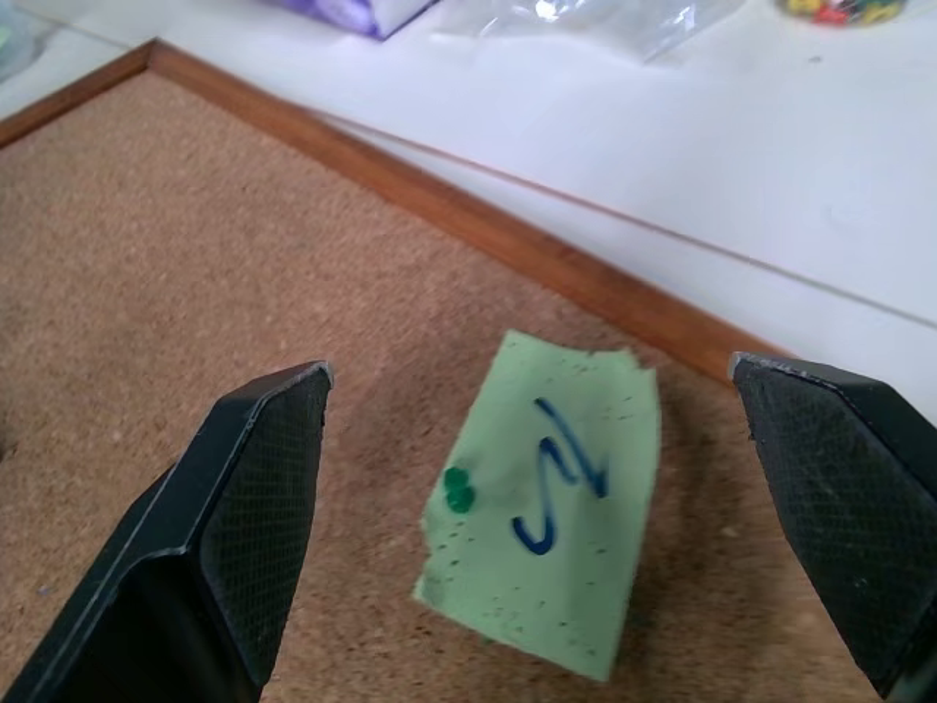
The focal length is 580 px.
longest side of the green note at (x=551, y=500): 3.1 inches
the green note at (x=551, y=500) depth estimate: 5.6 inches
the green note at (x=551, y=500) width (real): 2.0 inches
